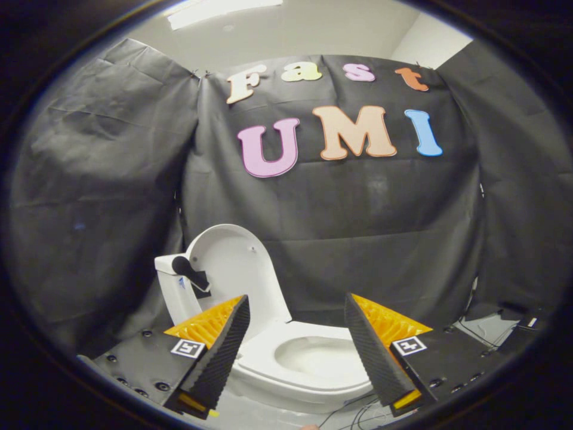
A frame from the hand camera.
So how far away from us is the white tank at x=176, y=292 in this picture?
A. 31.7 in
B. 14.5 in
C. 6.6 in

B

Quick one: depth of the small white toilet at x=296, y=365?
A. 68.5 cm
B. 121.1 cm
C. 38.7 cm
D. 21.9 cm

C

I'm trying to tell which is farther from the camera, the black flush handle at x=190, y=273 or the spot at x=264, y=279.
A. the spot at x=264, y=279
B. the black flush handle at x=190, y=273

A

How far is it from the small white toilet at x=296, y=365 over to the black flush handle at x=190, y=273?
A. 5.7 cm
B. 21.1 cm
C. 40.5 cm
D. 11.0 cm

C

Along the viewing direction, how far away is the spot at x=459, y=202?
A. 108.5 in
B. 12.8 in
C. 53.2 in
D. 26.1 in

D

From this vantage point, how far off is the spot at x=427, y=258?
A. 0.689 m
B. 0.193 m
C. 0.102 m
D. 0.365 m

A

